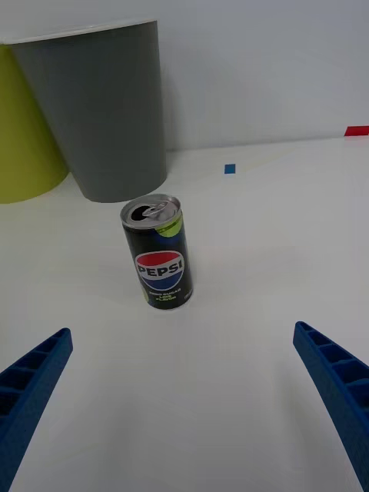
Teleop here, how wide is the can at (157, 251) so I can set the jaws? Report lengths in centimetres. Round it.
5 cm

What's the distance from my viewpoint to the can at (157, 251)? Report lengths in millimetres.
251 mm

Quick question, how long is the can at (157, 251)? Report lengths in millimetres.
113 mm

